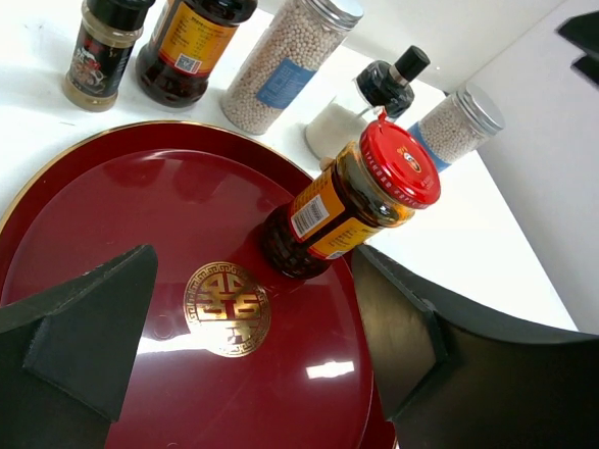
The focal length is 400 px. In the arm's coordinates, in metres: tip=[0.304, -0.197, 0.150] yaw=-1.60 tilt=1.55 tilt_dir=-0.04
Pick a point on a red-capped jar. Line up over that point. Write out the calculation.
Red-capped jar: at (382, 178)
Spot straight below the gripper: (137, 353)
Offset right in the image ≈ 0.086 m
Offset up in the image ≈ 0.081 m
Image right, in the arm's axes = (cos(yaw), sin(yaw)) = (cos(-1.60), sin(-1.60)) = (-0.029, -1.000)
Image up, in the arm's axes = (-sin(yaw), cos(yaw)) = (1.000, -0.029)
Move = offset right * image right + offset up * image up = 0.086 * (-0.029, -1.000) + 0.081 * (1.000, -0.029) = (0.079, -0.088) m
New position = tip + move = (0.304, -0.197) + (0.079, -0.088) = (0.383, -0.285) m
Distance to move = sqrt(0.079^2 + (-0.088)^2) = 0.118 m
Lined up already (within 0.02 m)? 0.118 >= 0.02, so no
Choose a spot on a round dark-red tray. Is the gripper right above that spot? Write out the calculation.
Round dark-red tray: at (189, 189)
Spot straight below the gripper: (137, 353)
Offset right in the image ≈ 0.014 m
Offset up in the image ≈ 0.133 m
Image right, in the arm's axes = (cos(yaw), sin(yaw)) = (cos(-1.60), sin(-1.60)) = (-0.029, -1.000)
Image up, in the arm's axes = (-sin(yaw), cos(yaw)) = (1.000, -0.029)
Move = offset right * image right + offset up * image up = 0.014 * (-0.029, -1.000) + 0.133 * (1.000, -0.029) = (0.133, -0.018) m
New position = tip + move = (0.304, -0.197) + (0.133, -0.018) = (0.437, -0.215) m
Distance to move = sqrt(0.133^2 + (-0.018)^2) = 0.134 m
Lined up (within 0.02 m)? 0.134 >= 0.02, so no
